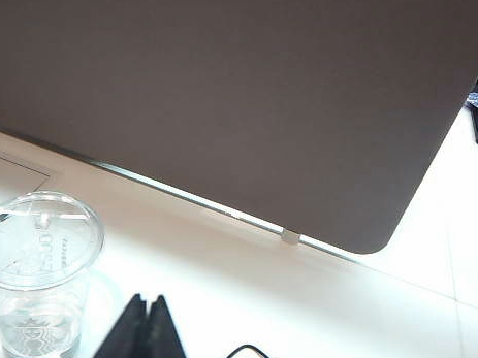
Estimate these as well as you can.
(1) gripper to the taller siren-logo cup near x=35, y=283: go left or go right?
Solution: Relative to the end effector, the taller siren-logo cup near x=35, y=283 falls on the left.
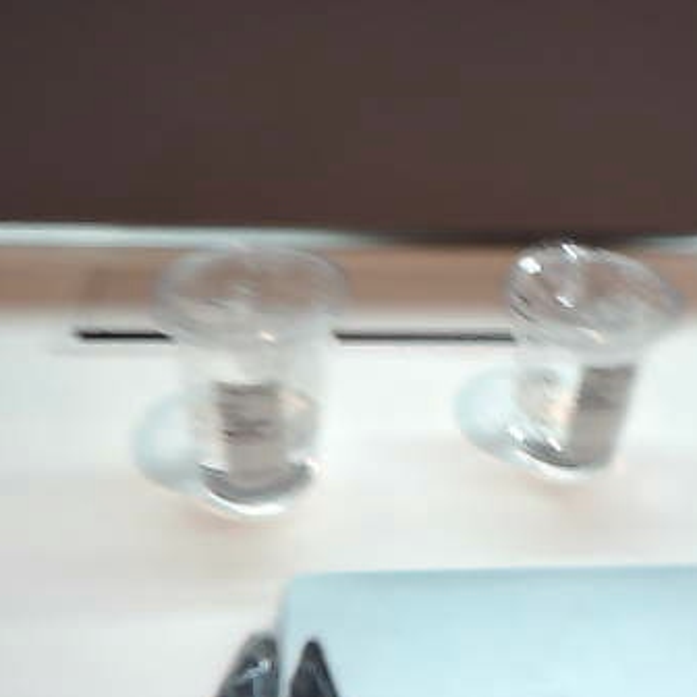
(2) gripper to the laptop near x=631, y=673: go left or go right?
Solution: Relative to the end effector, the laptop near x=631, y=673 falls on the right.
